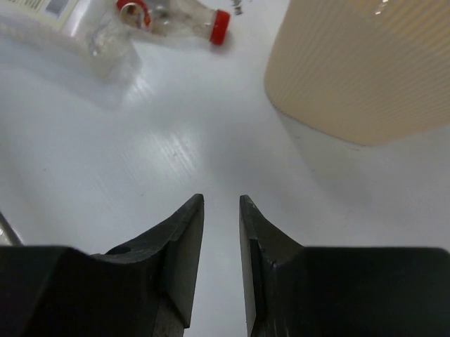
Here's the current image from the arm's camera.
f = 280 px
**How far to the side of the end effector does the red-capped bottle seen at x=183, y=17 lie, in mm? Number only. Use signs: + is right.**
-58

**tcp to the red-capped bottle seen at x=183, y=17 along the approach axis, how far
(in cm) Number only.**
29.8

